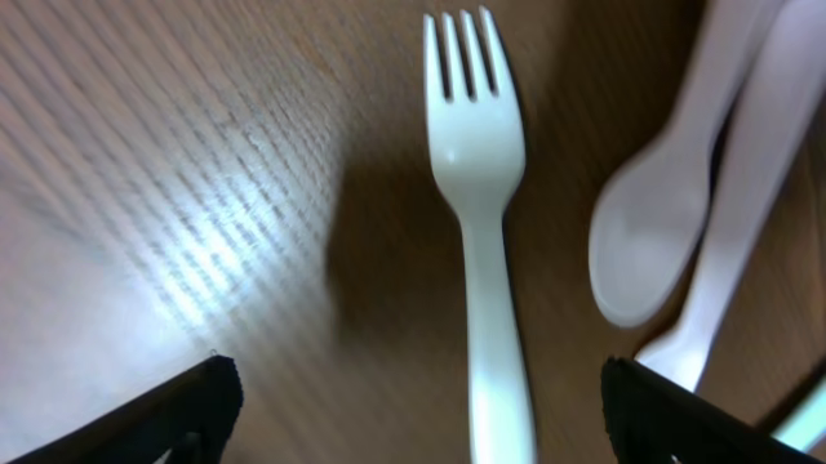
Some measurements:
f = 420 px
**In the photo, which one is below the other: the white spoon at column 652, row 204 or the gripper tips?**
The gripper tips

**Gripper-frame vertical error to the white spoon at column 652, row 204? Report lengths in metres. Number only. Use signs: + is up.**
0.023

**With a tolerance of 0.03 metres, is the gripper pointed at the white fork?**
No

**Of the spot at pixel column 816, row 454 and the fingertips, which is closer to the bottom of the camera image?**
The spot at pixel column 816, row 454

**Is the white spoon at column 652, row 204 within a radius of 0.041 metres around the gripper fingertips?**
No

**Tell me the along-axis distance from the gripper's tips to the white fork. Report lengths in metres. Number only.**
0.049

